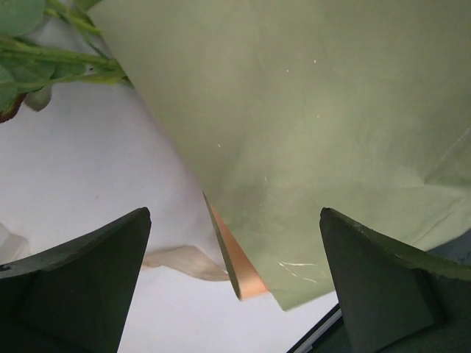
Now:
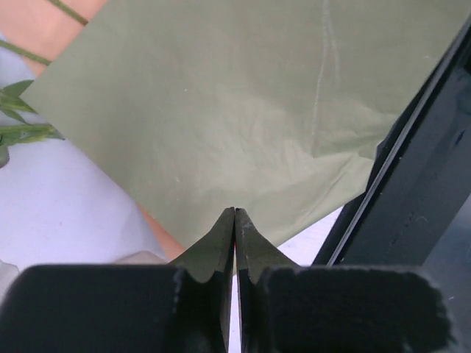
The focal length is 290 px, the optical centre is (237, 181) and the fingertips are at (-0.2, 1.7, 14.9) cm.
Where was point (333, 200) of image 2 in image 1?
[431, 239]
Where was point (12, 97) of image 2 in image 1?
[80, 11]
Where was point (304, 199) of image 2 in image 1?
[404, 231]
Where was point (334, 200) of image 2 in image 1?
[431, 239]
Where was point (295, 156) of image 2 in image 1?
[405, 177]
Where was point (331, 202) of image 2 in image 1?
[428, 241]
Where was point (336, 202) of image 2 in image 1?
[432, 242]
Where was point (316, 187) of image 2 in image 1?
[420, 220]
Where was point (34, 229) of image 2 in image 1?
[62, 198]
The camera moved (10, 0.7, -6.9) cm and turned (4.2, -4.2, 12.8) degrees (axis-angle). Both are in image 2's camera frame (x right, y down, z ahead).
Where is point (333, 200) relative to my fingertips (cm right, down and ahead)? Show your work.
Same point in image 1: (431, 239)
Lens distortion: small
Without the rotation = (431, 239) rotated by (-4.2, 4.2, -12.8) degrees = (477, 215)
Disparity in x = 477 - 333 = 144 px
Pixels from centre = 477 - 237 = 240 px
Depth = (focal length · move right - pixels from centre · move ahead) / disparity = (290 · 10 - 240 · (-6.9)) / 144 = (2900 - (-1656)) / 144 = 4556 / 144 = 31.6 cm
Right of the camera = (x - centre x) · depth / focal length = (333 - 237) · 31.6 / 290 = 10.5 cm
Down from the camera = (y - centre y) · depth / focal length = (200 - 181) · 31.6 / 290 = 2.1 cm
From the fingertips = (right, down, depth) - fingertips = (10.5, 2.1, 31.6) - (-0.2, 1.7, 14.9) = (10.7, 0.4, 16.7) cm
Between the fingers? no
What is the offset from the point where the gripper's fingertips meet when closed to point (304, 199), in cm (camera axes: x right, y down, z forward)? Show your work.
Same point in image 1: (404, 231)
Lens distortion: small
Without the rotation = (404, 231) rotated by (-4.2, 4.2, -12.8) degrees = (445, 213)
Disparity in x = 445 - 304 = 141 px
Pixels from centre = 445 - 237 = 208 px
Depth = (focal length · move right - pixels from centre · move ahead) / disparity = (290 · 10 - 208 · (-6.9)) / 141 = (2900 - (-1435.2)) / 141 = 4335.2 / 141 = 30.7 cm
Right of the camera = (x - centre x) · depth / focal length = (304 - 237) · 30.7 / 290 = 7.1 cm
Down from the camera = (y - centre y) · depth / focal length = (199 - 181) · 30.7 / 290 = 1.9 cm
From the fingertips = (right, down, depth) - fingertips = (7.1, 1.9, 30.7) - (-0.2, 1.7, 14.9) = (7.3, 0.2, 15.8) cm
Between the fingers? no
